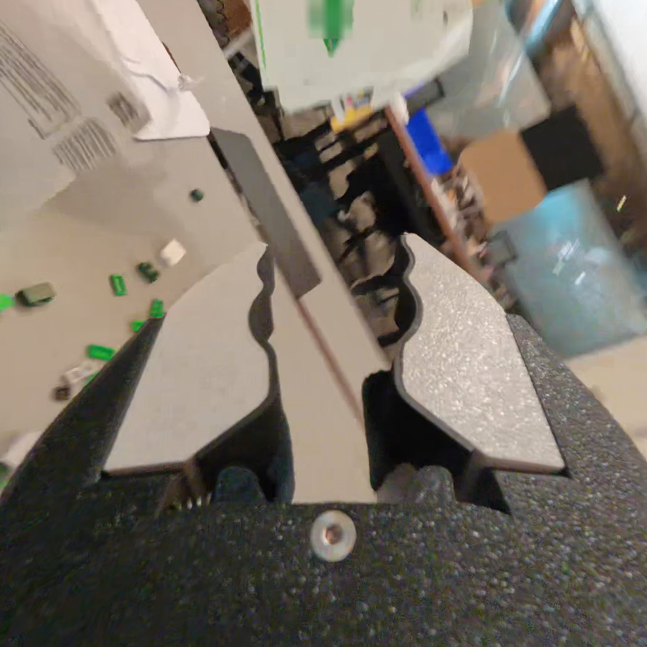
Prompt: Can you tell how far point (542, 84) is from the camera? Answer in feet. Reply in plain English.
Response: I'd estimate 10.0 ft.

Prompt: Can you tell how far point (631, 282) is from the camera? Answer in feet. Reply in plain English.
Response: I'd estimate 10.9 ft.

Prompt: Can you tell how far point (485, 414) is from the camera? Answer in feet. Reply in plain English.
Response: I'd estimate 0.2 ft.

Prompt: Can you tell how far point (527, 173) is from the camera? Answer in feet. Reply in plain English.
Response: I'd estimate 4.6 ft.

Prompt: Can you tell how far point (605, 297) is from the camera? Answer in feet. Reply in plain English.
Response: I'd estimate 11.3 ft.

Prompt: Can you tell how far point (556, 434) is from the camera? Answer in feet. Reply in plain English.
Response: I'd estimate 0.2 ft.

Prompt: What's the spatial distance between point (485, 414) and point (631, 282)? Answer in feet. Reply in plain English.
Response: Straight line: 14.1 ft.

